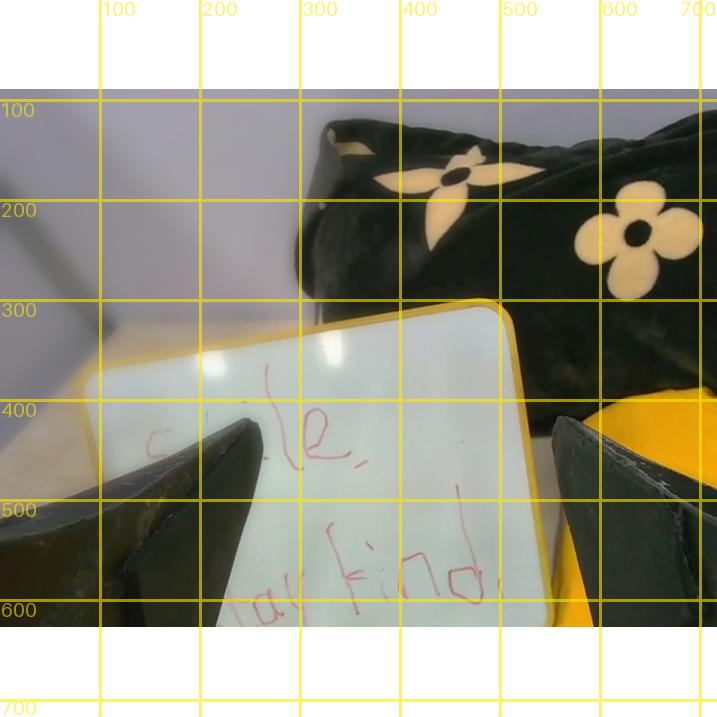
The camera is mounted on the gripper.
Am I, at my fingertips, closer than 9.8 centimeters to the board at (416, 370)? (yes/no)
no

